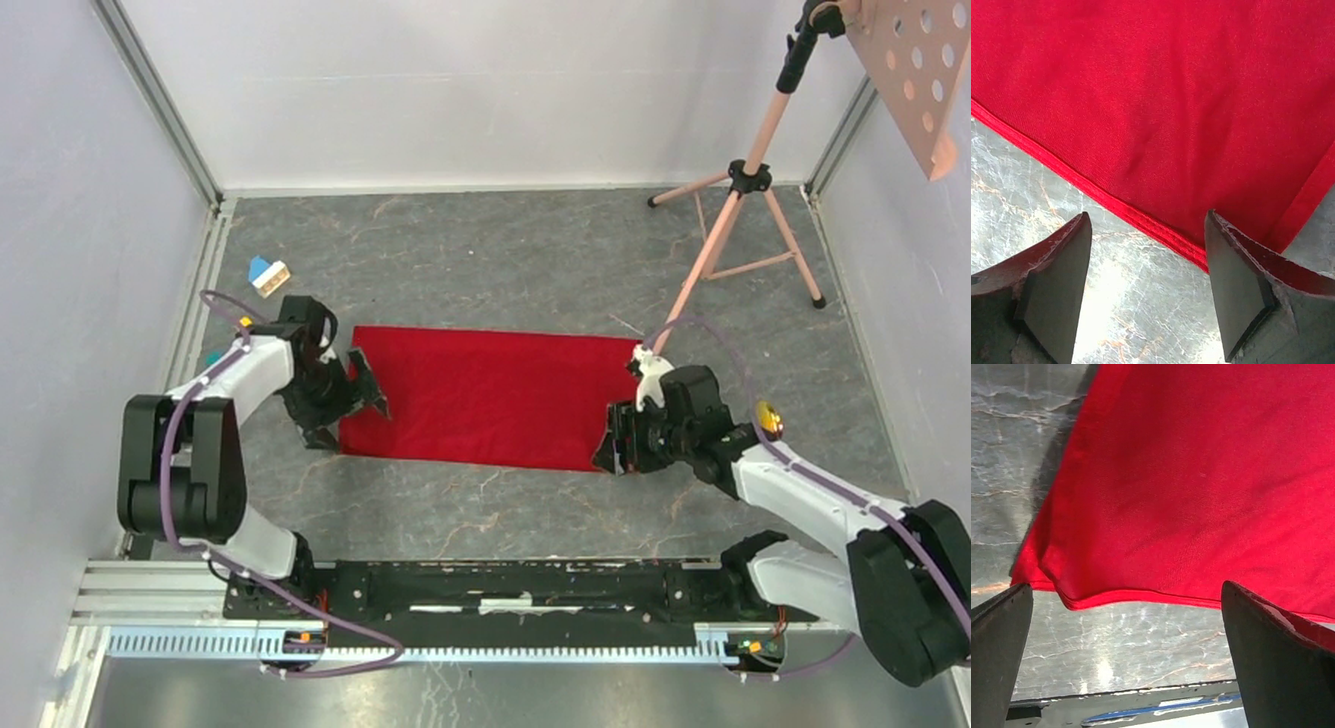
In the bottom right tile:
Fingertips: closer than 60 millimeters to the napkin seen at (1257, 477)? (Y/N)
N

